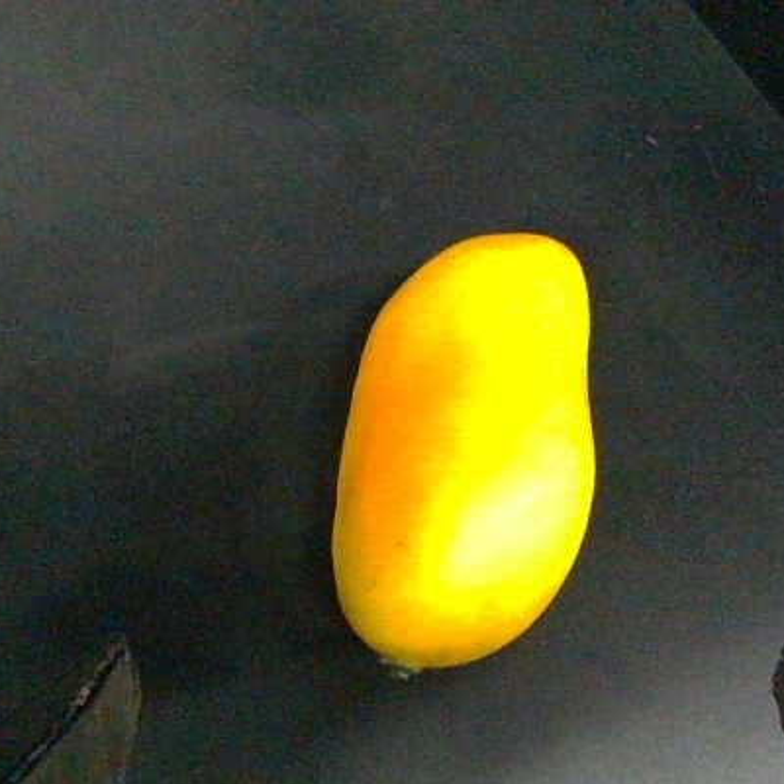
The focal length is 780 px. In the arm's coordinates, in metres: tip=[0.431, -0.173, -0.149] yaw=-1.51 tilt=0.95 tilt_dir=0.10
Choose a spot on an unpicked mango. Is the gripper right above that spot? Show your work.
Unpicked mango: pixel (469, 449)
Spot straight below the gripper: (427, 738)
Offset right in the image ≈ 0.009 m
Offset up in the image ≈ 0.054 m
Image right, in the arm's axes = (cos(yaw), sin(yaw)) = (cos(-1.51), sin(-1.51)) = (0.061, -0.998)
Image up, in the arm's axes = (-sin(yaw), cos(yaw)) = (0.998, 0.061)
Move = offset right * image right + offset up * image up = 0.009 * (0.061, -0.998) + 0.054 * (0.998, 0.061) = (0.054, -0.006) m
Target = tip + move = (0.431, -0.173) + (0.054, -0.006) = (0.485, -0.179) m
Distance to move = sqrt(0.054^2 + (-0.006)^2) = 0.054 m
Lined up (within 0.02 m)? 0.054 >= 0.02, so no
